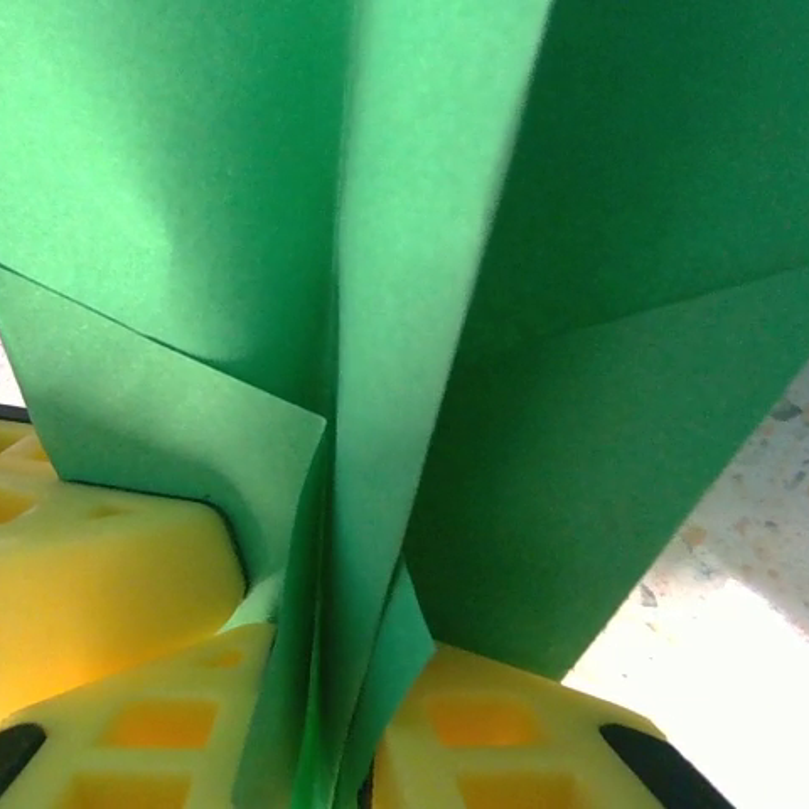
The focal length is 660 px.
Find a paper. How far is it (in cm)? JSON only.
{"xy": [250, 235], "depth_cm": 7.8}
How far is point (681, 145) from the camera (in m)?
0.07
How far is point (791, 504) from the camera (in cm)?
8.5
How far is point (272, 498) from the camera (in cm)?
8.6
